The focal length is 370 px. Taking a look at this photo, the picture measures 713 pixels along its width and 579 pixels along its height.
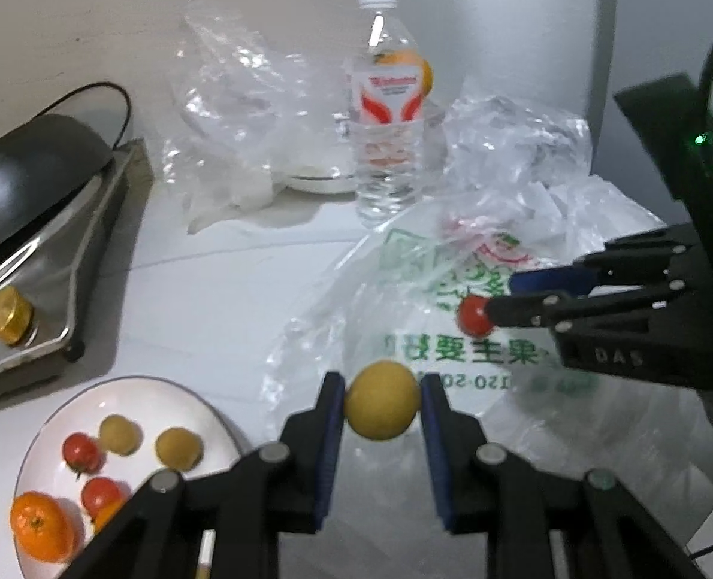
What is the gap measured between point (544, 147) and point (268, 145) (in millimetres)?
234

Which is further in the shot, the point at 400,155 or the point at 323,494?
the point at 400,155

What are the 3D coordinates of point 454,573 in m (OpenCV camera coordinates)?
(0.044, 0.136, 0.132)

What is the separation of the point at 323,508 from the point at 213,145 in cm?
31.7

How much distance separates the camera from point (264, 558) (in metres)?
0.049

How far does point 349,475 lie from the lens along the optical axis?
0.583 feet

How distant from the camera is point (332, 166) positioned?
370mm

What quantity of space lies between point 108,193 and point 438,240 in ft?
1.100

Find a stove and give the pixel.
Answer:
(53, 291)

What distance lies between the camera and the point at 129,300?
0.305 metres

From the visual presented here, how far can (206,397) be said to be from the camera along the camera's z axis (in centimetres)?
22.3

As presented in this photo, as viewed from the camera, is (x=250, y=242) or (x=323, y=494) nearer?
(x=323, y=494)

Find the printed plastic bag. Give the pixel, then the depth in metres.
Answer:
[443,290], 0.279 metres

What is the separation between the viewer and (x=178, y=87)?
297 millimetres

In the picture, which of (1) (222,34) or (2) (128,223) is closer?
(1) (222,34)

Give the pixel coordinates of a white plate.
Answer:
[143, 390]

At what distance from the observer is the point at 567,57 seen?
0.609m

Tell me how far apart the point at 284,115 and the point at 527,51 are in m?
0.621

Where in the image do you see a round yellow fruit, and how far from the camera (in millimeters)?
[383, 407], 106 millimeters

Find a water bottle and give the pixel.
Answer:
(389, 129)

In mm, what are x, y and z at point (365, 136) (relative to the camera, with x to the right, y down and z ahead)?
(6, -128, 290)

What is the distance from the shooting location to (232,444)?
0.540ft
